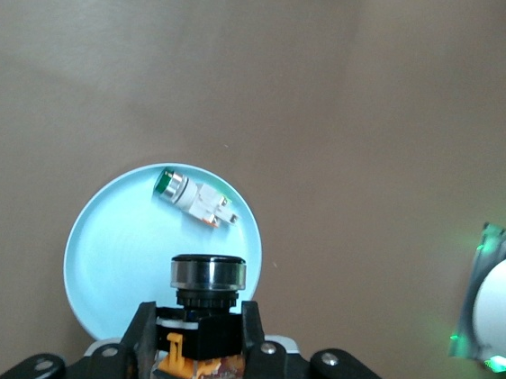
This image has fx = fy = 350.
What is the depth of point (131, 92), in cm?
31.8
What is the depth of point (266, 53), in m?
0.359
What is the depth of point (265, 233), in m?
0.374
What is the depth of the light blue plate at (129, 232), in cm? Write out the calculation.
Physical size ~ 18.0 cm
Opposite edges: (64, 265), (257, 224)
Size in the image = sqrt((257 - 64)**2 + (265 - 224)**2) = 197 px
Depth = focal length * physical size / size in the image = 350 * 18.0 / 197 = 32.0 cm
